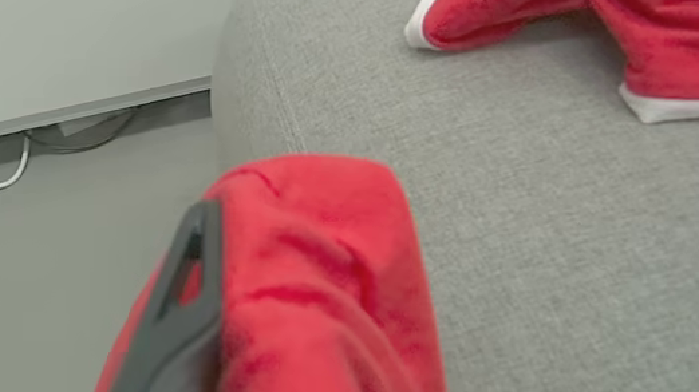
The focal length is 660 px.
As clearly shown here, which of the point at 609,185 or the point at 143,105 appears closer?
the point at 609,185

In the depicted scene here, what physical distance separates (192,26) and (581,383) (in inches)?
26.11

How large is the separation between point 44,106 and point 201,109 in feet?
0.71

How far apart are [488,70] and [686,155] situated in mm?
92

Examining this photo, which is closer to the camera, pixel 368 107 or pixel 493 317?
pixel 493 317

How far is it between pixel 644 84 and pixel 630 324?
0.11 meters

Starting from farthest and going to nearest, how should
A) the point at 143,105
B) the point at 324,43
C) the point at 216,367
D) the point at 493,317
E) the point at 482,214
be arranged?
1. the point at 143,105
2. the point at 324,43
3. the point at 482,214
4. the point at 493,317
5. the point at 216,367

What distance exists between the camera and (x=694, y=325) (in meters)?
0.23

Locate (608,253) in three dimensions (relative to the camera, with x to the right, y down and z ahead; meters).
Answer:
(0.089, 0.020, 0.248)

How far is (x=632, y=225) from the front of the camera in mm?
255

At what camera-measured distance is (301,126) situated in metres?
0.34

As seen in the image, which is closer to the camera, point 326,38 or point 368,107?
point 368,107

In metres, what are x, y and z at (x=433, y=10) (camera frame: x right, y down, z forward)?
(0.039, -0.090, 0.328)

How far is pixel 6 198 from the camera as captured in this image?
77.5cm

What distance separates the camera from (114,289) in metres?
0.68

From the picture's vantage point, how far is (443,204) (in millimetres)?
274

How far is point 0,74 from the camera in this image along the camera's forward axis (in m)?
0.72

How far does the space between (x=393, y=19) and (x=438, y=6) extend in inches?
1.94

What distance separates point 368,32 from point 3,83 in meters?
0.56

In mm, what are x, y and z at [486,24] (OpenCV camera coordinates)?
(63, -82, 325)

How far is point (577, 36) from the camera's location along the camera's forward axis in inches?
13.21

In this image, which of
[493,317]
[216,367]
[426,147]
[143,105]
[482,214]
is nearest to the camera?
[216,367]

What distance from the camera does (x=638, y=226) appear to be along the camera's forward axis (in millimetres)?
255
